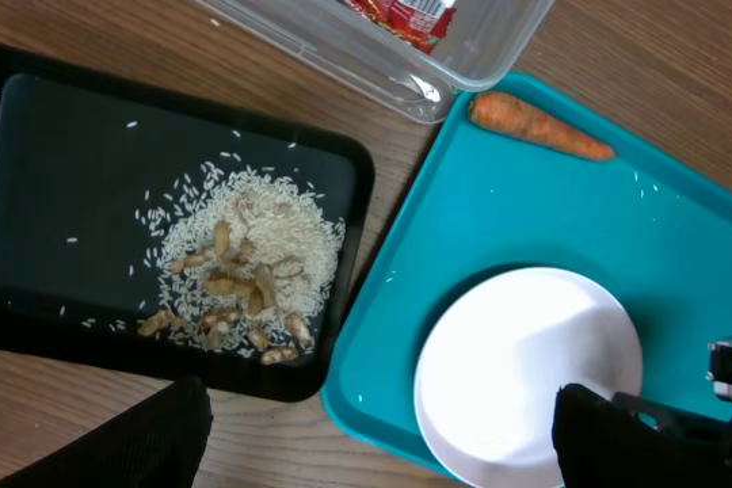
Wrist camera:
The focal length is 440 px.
Operator: Please identify whether the pale plate at (534, 334) or the teal tray at (628, 221) is farther from the gripper's fingertips.
Robot: teal tray
Operator: Euclidean distance to the gripper's fingertips: which is larger, that of the black tray at (61, 107) or that of the carrot? Name the object.
Robot: black tray
